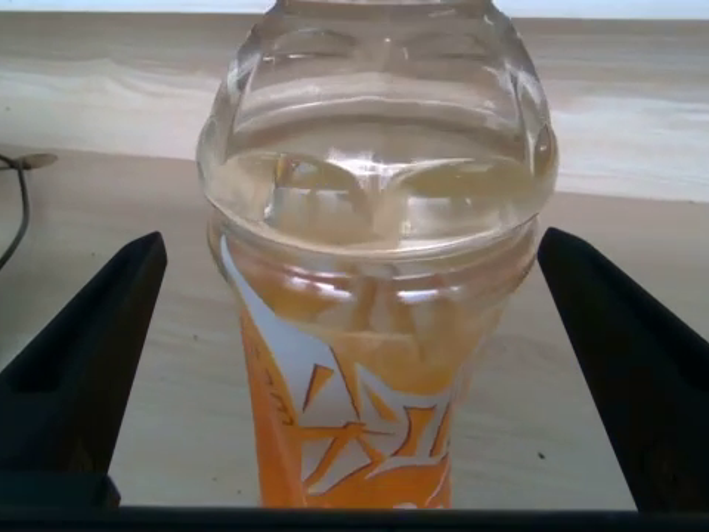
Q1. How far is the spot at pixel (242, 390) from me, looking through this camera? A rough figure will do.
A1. Approximately 26 cm.

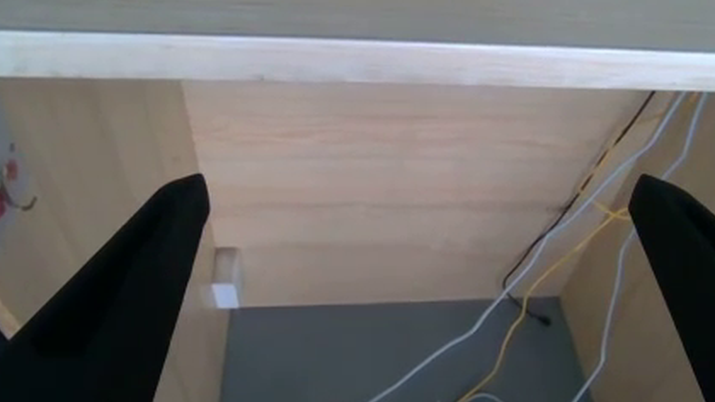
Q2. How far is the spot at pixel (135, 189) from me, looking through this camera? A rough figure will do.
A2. Approximately 60 cm.

